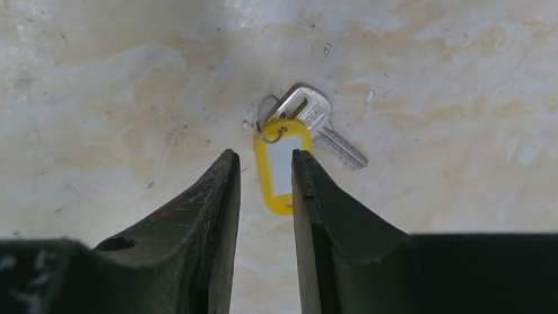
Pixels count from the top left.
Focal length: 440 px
The sideways direction that takes the gripper toward the silver key located at [315, 119] is right.
Looking at the image, the silver key located at [315, 119] is positioned relative to the yellow tag located at [277, 175] in this vertical direction: up.
